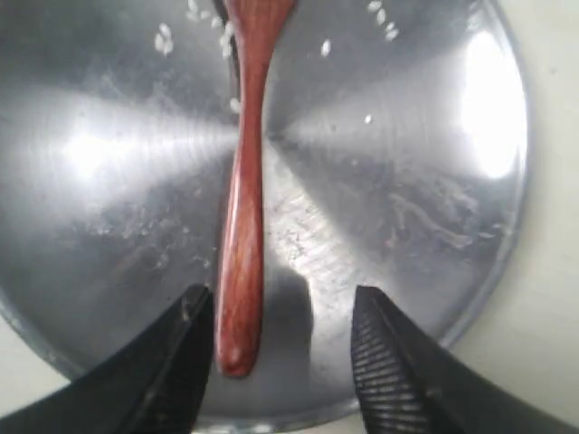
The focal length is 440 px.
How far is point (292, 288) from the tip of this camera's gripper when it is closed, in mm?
42

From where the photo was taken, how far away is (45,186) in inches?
5.82

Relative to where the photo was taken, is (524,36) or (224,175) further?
(524,36)

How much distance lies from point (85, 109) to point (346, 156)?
0.094 m

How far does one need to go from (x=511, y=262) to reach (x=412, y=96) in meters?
0.078

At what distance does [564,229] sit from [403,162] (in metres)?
0.076

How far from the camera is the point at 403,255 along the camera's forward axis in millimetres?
169

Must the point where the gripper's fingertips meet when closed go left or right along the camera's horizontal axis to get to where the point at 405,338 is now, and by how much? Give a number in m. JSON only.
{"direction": "right", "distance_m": 0.024}

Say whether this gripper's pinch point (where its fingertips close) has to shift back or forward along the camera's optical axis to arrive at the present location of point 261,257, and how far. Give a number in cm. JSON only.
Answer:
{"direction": "forward", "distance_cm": 3.1}

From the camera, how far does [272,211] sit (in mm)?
164

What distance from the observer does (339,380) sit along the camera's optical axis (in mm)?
155

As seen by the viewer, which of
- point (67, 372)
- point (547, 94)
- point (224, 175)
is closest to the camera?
point (67, 372)

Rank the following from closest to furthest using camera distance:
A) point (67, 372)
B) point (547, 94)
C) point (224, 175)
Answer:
1. point (67, 372)
2. point (224, 175)
3. point (547, 94)

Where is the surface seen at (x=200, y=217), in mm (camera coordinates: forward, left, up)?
(159, 31, -6)

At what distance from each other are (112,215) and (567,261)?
0.179 m

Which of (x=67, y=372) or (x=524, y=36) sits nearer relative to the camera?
(x=67, y=372)

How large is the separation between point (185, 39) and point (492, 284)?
14.4 cm

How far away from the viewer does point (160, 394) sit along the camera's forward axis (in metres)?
0.071

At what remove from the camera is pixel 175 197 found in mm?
158

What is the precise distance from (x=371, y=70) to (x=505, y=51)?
50 millimetres

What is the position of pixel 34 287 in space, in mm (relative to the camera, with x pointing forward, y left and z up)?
(139, 78, -27)

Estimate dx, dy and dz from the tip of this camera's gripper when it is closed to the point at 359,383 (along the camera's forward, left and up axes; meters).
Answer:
(-0.010, -0.018, -0.013)

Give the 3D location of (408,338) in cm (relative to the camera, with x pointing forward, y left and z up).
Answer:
(8.9, -2.4, -2.8)

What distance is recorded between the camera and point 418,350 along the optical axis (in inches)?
3.32

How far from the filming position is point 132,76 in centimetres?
15.8

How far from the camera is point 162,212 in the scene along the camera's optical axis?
6.17 inches

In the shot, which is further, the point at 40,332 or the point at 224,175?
the point at 224,175
